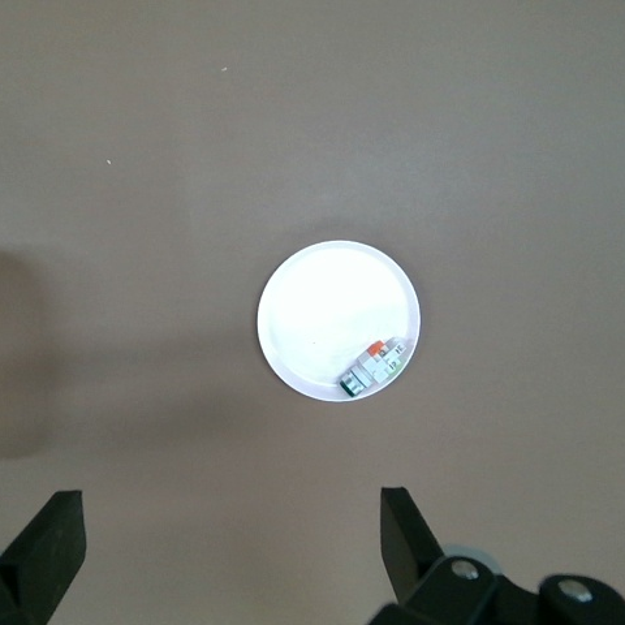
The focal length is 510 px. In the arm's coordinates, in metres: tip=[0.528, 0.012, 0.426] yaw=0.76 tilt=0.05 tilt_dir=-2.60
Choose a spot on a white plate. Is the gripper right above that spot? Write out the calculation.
White plate: at (339, 298)
Where the gripper would land: (272, 327)
Offset right in the image ≈ 0.078 m
Offset up in the image ≈ 0.032 m
Image right, in the arm's axes = (cos(yaw), sin(yaw)) = (cos(0.76), sin(0.76)) = (0.725, 0.689)
Image up, in the arm's axes = (-sin(yaw), cos(yaw)) = (-0.689, 0.725)
Move = offset right · image right + offset up · image up = 0.078 · (0.725, 0.689) + 0.032 · (-0.689, 0.725) = (0.035, 0.077) m
Target = tip + move = (0.528, 0.012) + (0.035, 0.077) = (0.563, 0.089) m
Distance to move = √(0.035² + 0.077²) = 0.085 m
Lined up (within 0.02 m)? 0.085 ≥ 0.02, so no
